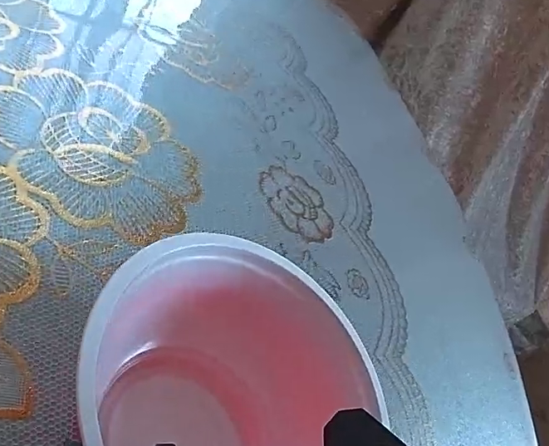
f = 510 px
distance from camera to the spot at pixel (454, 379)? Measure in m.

Somewhere near 0.329 m.

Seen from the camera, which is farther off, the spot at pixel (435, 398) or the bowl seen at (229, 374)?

I'd go with the spot at pixel (435, 398).

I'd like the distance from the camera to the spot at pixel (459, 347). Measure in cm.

It's about 35.9 cm away.

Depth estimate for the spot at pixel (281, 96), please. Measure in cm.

The depth is 39.3 cm.

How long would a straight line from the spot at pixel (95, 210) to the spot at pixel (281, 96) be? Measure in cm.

It's about 22.2 cm.

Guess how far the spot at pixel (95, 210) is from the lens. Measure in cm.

That's 20.9 cm.

